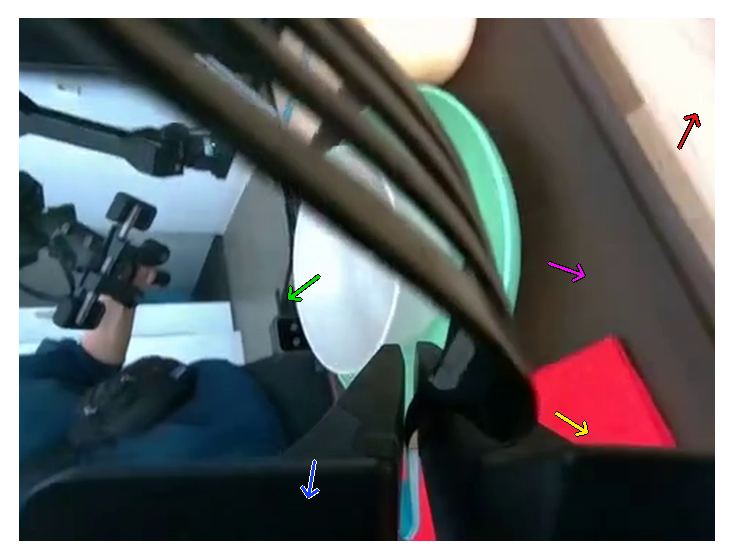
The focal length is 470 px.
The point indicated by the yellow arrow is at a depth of 25.0 centimetres.
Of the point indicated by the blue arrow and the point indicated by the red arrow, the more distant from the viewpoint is the point indicated by the red arrow.
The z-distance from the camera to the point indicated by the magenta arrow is 26.0 centimetres.
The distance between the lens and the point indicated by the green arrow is 58.1 centimetres.
